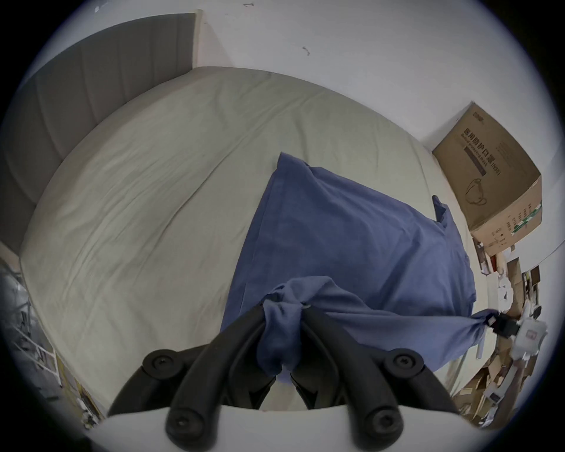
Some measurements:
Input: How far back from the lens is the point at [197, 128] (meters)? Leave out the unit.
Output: 0.277
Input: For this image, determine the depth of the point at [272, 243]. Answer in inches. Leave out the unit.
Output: 7.9
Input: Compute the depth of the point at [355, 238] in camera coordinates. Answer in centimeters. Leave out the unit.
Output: 23.3
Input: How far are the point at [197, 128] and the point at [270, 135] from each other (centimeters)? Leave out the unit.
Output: 15.4
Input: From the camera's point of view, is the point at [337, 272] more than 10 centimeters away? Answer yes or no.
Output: Yes.
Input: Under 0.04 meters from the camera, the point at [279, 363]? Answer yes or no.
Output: No.
